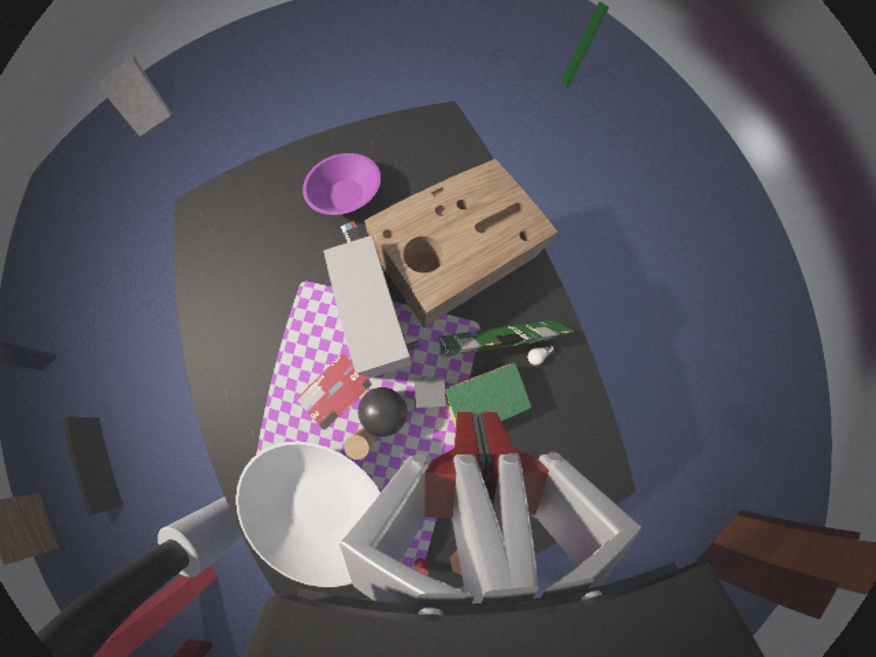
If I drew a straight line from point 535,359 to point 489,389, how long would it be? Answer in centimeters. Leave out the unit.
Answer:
8
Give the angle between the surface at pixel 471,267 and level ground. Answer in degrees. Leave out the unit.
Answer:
0
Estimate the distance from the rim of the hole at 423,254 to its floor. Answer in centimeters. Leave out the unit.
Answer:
5
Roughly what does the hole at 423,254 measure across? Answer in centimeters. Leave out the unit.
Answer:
4
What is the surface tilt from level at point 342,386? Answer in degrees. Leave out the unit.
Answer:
0
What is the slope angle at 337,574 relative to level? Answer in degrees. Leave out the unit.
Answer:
64
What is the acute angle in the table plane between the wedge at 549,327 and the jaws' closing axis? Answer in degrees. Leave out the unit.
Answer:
10
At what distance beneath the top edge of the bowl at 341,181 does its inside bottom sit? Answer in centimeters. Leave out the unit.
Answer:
3
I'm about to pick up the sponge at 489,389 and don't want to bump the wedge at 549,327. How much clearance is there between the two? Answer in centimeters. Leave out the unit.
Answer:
2
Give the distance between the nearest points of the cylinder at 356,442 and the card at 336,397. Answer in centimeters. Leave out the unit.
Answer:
3
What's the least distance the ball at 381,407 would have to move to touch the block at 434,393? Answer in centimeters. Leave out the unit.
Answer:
1
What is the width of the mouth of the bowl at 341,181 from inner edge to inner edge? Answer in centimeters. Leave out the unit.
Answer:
10
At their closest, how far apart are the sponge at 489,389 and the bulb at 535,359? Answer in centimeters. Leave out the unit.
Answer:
3
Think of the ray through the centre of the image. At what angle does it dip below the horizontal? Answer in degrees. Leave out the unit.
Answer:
77
